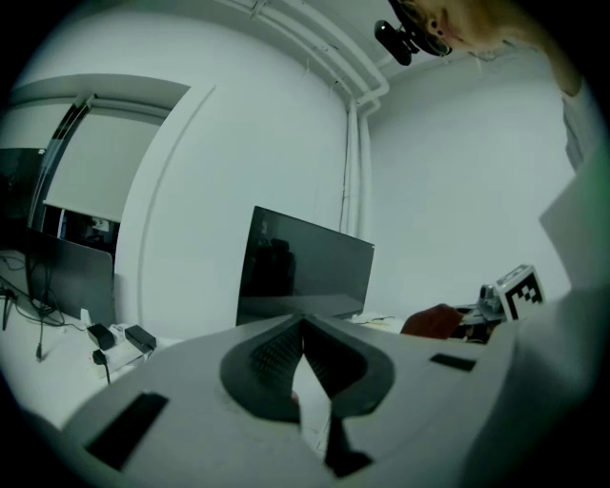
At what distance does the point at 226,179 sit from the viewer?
531mm

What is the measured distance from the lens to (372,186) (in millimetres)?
1163

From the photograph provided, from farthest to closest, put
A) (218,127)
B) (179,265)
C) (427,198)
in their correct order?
(427,198) → (218,127) → (179,265)

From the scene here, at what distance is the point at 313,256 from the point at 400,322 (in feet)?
2.730

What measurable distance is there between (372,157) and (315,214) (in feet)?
3.226

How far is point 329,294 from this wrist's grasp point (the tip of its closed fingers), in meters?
0.461

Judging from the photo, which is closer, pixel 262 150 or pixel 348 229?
pixel 262 150

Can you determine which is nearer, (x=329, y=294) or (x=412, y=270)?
(x=329, y=294)

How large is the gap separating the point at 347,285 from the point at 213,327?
592 mm

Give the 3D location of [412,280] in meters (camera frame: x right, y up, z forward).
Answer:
(0.736, -0.250, 0.826)

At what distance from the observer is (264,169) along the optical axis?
24.97 inches

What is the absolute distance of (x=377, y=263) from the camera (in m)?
1.026

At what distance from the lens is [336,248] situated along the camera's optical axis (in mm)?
544

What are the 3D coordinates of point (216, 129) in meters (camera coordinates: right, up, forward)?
(-0.386, 0.513, 0.482)

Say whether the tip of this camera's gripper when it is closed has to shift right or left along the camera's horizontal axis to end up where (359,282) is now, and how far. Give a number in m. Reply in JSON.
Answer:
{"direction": "right", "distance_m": 0.258}

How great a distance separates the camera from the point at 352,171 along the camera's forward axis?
0.929 m

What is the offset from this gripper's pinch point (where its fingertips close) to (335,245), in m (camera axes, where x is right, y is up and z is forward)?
(0.116, 0.048, 0.430)

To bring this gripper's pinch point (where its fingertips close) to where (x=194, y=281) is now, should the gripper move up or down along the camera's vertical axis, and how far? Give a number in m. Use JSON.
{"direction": "down", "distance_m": 0.090}

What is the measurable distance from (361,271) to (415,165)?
103.4cm

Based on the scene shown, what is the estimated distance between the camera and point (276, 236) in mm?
410

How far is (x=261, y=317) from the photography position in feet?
1.296

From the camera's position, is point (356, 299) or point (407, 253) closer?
point (356, 299)

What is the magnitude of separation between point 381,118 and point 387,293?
1.789 meters

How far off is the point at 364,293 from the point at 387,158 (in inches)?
47.60

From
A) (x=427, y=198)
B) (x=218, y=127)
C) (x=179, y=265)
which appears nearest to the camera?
(x=179, y=265)

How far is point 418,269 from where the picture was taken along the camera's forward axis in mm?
810

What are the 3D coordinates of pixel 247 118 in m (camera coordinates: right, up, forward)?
(-0.283, 0.632, 0.562)
